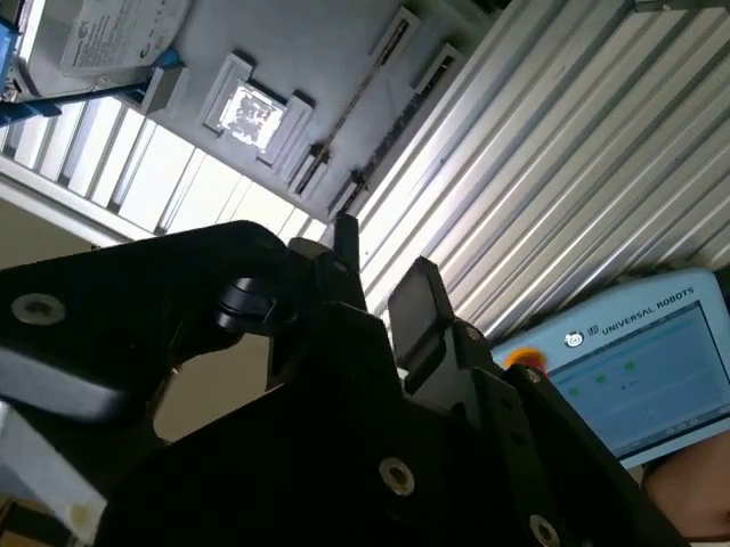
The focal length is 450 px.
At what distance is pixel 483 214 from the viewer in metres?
0.375

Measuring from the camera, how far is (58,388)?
0.060 metres

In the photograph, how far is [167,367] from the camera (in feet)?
0.223

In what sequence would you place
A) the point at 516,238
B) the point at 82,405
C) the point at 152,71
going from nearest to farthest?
the point at 82,405, the point at 152,71, the point at 516,238

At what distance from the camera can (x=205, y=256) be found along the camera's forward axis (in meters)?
0.094

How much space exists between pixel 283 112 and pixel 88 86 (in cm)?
12.2

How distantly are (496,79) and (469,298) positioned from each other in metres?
0.186

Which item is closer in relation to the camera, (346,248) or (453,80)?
(346,248)

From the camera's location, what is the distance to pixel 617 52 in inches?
12.48

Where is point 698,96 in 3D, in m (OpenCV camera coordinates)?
(0.249, -0.132, 0.332)

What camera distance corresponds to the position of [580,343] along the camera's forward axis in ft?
1.308

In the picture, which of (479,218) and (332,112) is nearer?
(332,112)

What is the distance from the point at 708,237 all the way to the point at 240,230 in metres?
0.441

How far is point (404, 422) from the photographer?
73 mm

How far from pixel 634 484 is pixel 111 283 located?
0.106 m

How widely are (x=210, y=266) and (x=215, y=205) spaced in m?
0.289

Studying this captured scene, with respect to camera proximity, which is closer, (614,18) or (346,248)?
(346,248)

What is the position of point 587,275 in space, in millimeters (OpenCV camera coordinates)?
(202, 2, 404)

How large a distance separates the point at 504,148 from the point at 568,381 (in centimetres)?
23.0

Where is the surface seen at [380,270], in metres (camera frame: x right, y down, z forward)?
(0.014, -0.002, 0.397)

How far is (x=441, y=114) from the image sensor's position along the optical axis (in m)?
0.334

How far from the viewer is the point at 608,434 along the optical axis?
46.1 cm

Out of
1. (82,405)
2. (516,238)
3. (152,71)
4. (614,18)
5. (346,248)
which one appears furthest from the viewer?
(516,238)
